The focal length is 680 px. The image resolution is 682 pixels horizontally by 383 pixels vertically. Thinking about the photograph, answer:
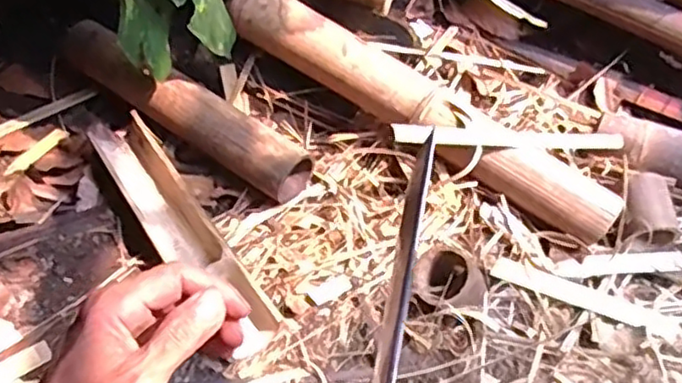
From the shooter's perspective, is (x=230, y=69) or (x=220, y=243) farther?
(x=230, y=69)

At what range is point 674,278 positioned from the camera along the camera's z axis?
836mm

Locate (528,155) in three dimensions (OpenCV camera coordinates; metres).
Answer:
(0.235, -0.046, 0.852)

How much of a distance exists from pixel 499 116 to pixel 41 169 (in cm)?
66.4

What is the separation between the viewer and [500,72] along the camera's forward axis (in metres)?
1.046

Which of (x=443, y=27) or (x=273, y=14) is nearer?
(x=273, y=14)

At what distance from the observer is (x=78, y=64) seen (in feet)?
3.349

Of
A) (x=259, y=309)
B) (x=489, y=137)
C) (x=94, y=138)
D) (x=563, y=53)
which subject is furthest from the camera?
(x=563, y=53)

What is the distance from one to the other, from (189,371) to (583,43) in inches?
30.25

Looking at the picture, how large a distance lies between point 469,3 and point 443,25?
0.177 feet

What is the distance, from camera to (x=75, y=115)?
3.291ft

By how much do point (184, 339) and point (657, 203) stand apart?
0.701 meters

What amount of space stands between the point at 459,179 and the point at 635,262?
23.7 centimetres

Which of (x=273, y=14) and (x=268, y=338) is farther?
(x=273, y=14)

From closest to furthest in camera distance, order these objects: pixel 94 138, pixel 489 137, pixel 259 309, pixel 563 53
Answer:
pixel 259 309
pixel 489 137
pixel 94 138
pixel 563 53

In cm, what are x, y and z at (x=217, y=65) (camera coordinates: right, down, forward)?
(-17.3, -17.7, 94.9)

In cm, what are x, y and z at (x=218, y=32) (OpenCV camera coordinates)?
(-15.8, -20.6, 87.4)

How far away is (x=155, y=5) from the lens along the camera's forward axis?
0.848m

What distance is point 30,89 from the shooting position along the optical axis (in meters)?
1.022

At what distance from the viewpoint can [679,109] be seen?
0.985 metres

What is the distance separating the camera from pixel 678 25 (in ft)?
3.108

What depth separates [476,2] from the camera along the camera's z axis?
43.71 inches

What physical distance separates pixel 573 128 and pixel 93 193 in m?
0.670
